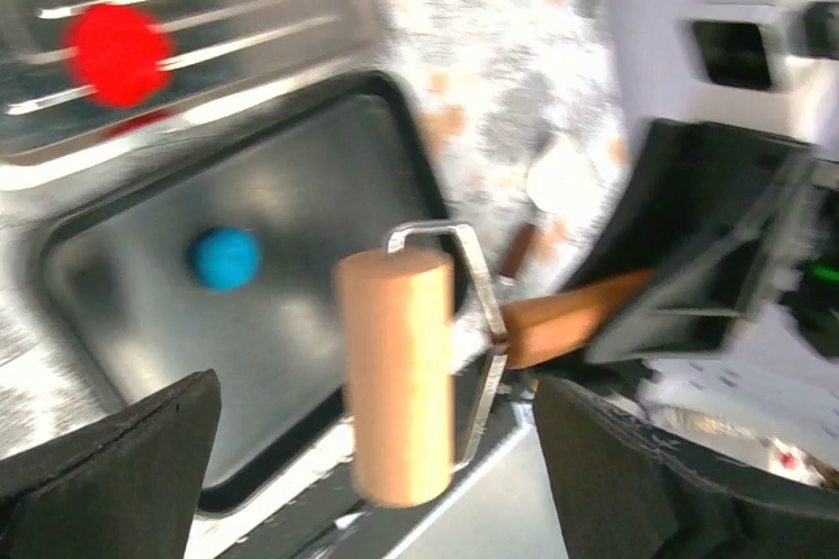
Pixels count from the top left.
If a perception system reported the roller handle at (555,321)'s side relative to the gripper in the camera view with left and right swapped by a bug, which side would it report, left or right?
left
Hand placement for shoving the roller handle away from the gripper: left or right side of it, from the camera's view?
left
